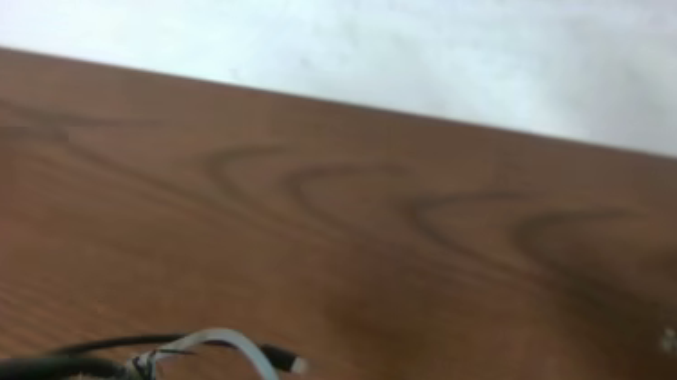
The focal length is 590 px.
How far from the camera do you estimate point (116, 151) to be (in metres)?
0.610

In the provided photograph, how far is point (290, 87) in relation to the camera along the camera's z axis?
0.602 metres

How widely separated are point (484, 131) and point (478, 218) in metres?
0.096

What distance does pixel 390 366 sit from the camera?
407mm

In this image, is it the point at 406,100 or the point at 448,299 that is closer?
the point at 448,299

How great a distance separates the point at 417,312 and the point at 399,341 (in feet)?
0.085

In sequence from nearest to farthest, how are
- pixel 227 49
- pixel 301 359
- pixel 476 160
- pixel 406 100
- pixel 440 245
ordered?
pixel 301 359, pixel 440 245, pixel 476 160, pixel 406 100, pixel 227 49

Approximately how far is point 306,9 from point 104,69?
30.4 cm

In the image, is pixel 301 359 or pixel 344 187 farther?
pixel 344 187

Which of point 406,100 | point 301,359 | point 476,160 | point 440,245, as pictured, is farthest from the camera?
point 406,100

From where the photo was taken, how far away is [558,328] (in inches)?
15.50

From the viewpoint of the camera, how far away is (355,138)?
550 millimetres

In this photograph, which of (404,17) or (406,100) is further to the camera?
(406,100)

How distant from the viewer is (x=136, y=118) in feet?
2.086

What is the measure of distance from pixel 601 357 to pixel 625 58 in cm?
21.5

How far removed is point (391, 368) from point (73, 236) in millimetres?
320

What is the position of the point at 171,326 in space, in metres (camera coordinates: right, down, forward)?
(-0.128, 0.106, 0.469)

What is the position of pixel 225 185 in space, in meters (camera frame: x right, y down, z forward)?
(-0.100, -0.003, 0.550)

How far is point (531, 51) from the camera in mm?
441

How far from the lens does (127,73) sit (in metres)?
0.689

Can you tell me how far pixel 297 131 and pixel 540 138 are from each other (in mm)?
226

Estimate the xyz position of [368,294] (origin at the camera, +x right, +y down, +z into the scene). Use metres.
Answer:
(0.024, 0.080, 0.446)

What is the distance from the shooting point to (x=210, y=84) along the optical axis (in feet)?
2.116
